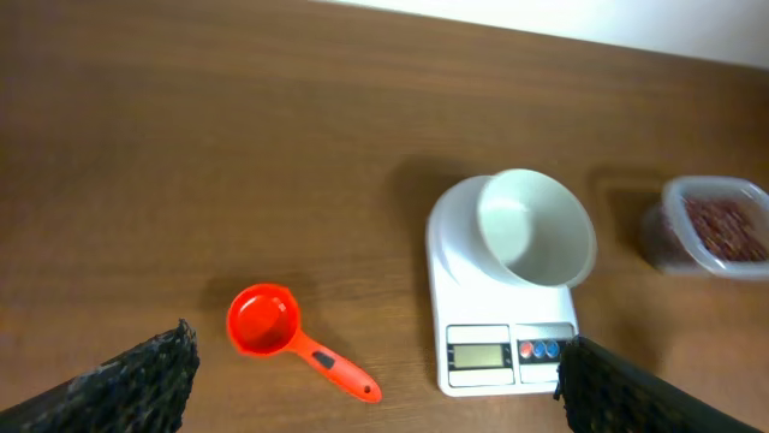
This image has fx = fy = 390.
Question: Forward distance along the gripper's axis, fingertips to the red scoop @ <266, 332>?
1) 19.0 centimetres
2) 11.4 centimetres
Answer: 1) 19.0 centimetres

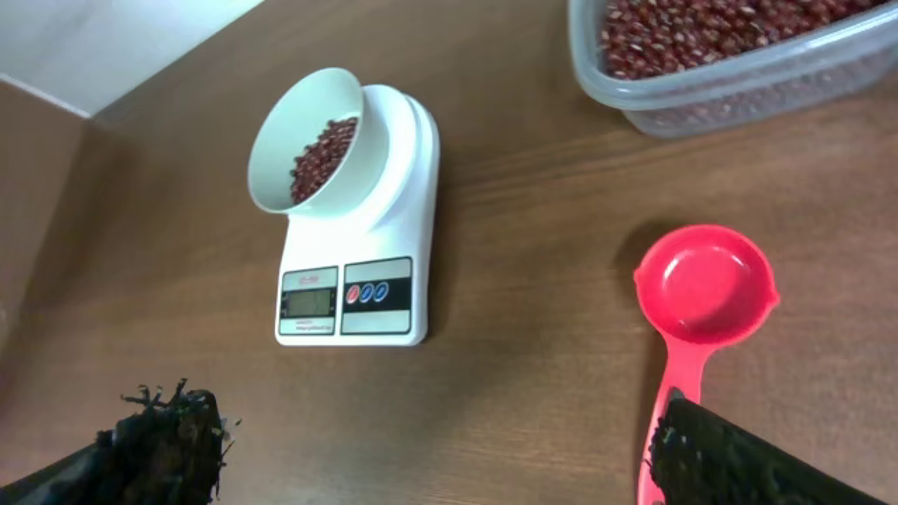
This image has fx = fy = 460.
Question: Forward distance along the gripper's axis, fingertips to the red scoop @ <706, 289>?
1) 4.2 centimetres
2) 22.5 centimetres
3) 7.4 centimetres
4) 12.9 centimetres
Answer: 4) 12.9 centimetres

